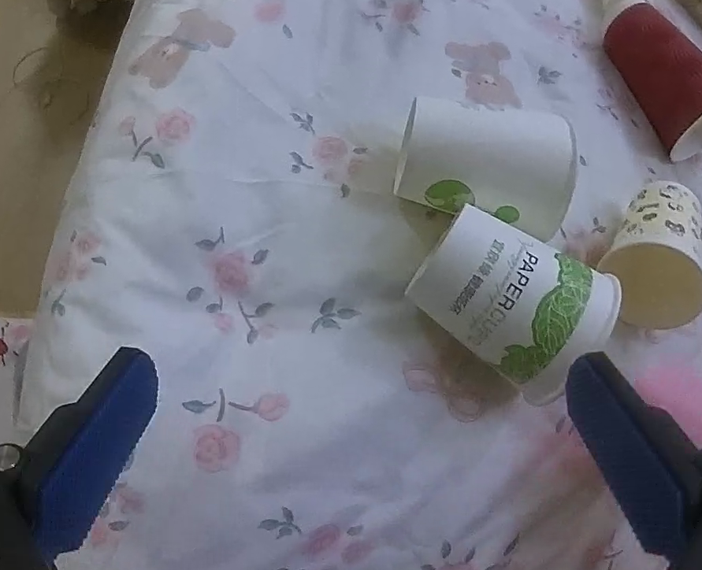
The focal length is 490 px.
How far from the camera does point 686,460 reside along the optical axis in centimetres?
6.8

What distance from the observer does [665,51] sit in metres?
0.29

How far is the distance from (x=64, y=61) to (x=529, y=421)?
96.9 cm

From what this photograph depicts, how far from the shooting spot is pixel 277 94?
0.25 meters

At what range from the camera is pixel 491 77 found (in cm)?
30.1

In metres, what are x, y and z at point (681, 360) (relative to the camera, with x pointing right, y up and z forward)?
(0.217, -0.058, 0.265)

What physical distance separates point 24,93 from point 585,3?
93.7cm

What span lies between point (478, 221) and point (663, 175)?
0.22 m

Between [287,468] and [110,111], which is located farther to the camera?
[110,111]

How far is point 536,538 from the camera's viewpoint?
0.21 metres

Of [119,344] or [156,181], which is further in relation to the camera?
[156,181]

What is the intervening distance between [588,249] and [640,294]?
45 mm

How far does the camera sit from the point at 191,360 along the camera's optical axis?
0.20 meters

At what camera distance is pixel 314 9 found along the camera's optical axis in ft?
0.92

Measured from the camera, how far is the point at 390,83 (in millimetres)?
282

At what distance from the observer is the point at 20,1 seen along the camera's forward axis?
773 millimetres

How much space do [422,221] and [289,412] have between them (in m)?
0.12

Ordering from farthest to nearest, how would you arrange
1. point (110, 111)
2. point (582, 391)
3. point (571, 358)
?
1. point (110, 111)
2. point (571, 358)
3. point (582, 391)

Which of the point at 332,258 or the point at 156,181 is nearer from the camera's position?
the point at 156,181

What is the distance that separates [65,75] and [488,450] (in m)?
0.93

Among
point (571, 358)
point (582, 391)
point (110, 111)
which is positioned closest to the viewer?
point (582, 391)

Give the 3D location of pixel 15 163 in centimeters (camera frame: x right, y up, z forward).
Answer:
(-60.2, 19.3, 69.5)

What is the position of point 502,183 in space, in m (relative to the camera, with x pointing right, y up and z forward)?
(0.071, 0.047, 0.216)
